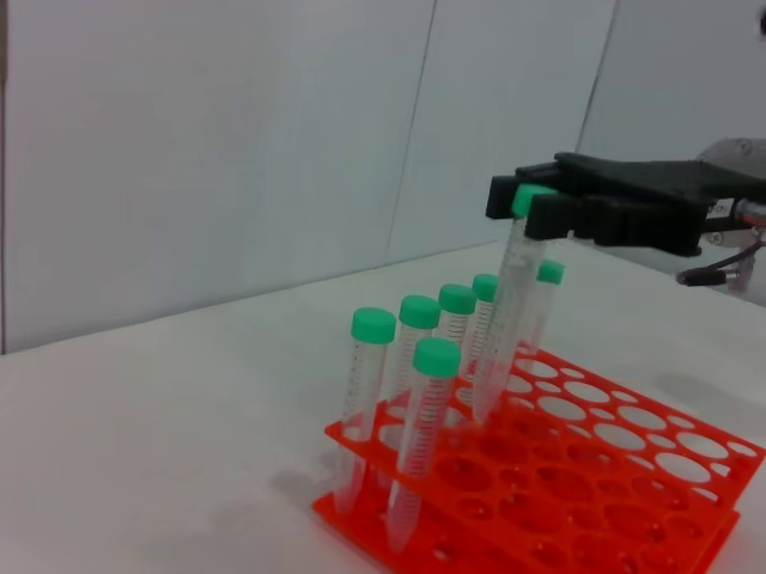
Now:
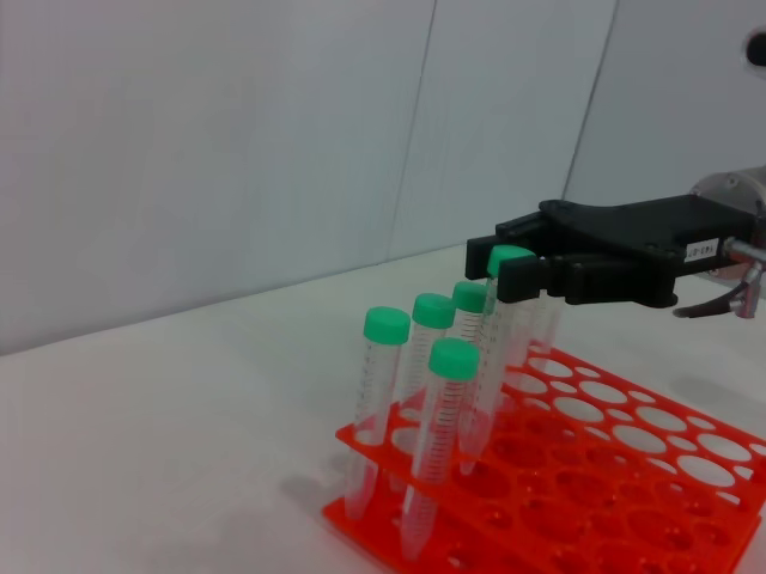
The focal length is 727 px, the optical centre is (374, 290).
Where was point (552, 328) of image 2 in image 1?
[538, 330]
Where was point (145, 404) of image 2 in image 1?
[141, 403]
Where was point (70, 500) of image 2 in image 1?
[67, 494]
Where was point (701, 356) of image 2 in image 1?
[687, 358]
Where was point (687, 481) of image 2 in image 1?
[664, 477]
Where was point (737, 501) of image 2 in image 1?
[715, 498]
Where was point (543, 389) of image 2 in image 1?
[528, 388]
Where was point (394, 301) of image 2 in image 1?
[382, 303]
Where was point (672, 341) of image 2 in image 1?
[659, 343]
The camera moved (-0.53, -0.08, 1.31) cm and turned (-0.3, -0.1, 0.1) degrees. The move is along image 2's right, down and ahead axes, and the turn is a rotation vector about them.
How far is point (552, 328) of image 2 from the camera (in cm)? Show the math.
In image 1: (538, 330)
Lens distortion: small
Corrected for the turn = (538, 330) rotated by (0.3, 0.1, -0.1) degrees = (539, 326)
Disparity in x = 539 - 552 = -13 px
Pixels from centre = 539 - 374 = 165 px
Depth = (focal length × move right - pixels from centre × move ahead) / disparity = (727 × (-0.53) - 165 × 1.31) / (-13) = (-385.31 - 216.15) / (-13) = -601.46 / (-13) = 46.3 cm
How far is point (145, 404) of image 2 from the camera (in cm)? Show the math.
In image 1: (141, 403)
Lens distortion: small
Corrected for the turn = (141, 403) rotated by (0.3, 0.1, -0.1) degrees = (143, 399)
Disparity in y = 399 - 404 = -5 px, too small to triangulate
Depth ≈ 43.7 cm
